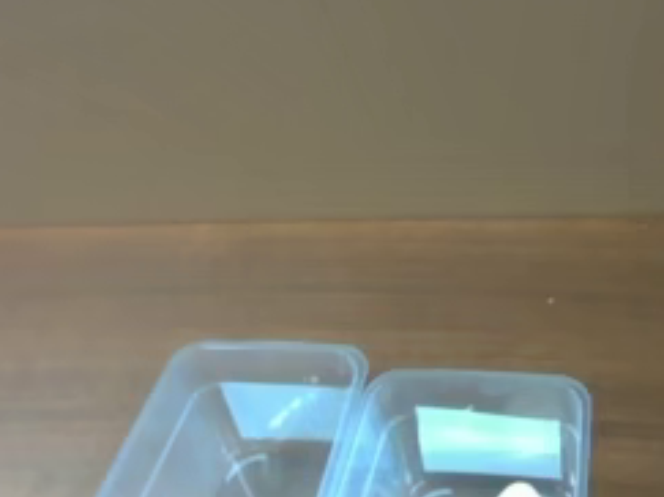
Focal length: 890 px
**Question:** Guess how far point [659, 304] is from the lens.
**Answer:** By my estimate, point [659, 304] is 648 millimetres from the camera.

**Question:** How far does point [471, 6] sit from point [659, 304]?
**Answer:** A straight line from point [659, 304] to point [471, 6] would be 266 millimetres long.

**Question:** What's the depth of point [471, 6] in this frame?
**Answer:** The distance from the camera to point [471, 6] comes out to 654 millimetres.

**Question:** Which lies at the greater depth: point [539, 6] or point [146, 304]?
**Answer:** Of point [539, 6] and point [146, 304], the more distant from the viewpoint is point [146, 304].

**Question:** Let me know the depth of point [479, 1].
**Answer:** The camera is separated from point [479, 1] by 651 millimetres.

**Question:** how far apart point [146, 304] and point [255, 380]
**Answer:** Measured point to point, point [146, 304] and point [255, 380] are 230 millimetres apart.

